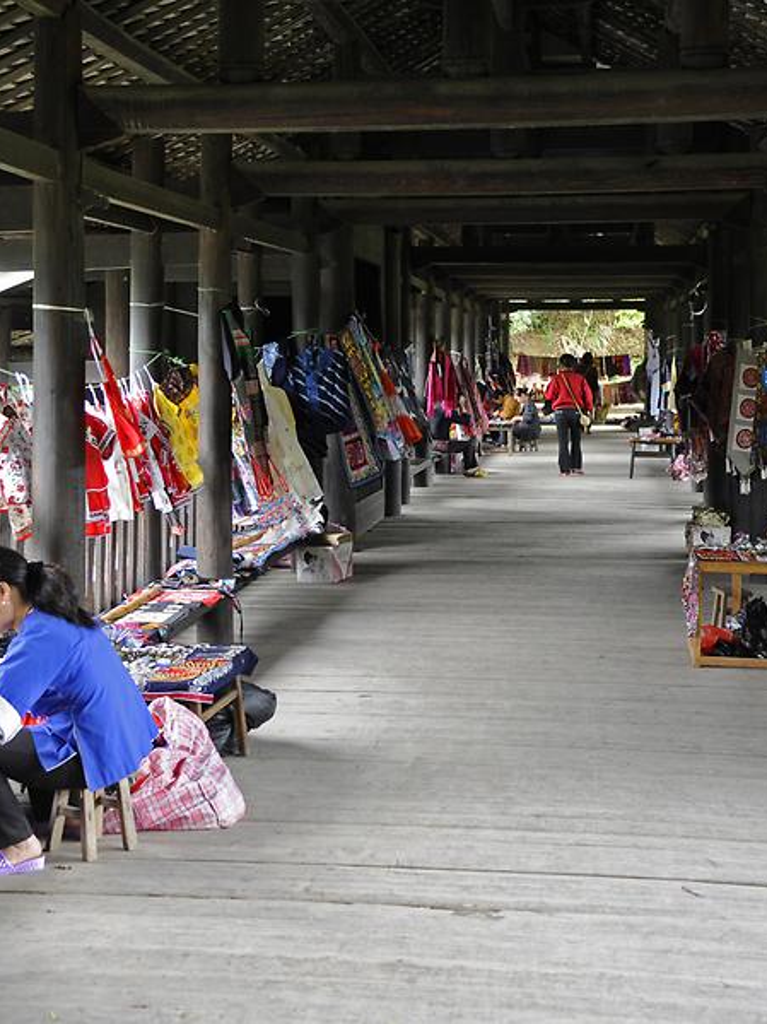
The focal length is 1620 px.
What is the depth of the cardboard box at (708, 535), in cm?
978.9
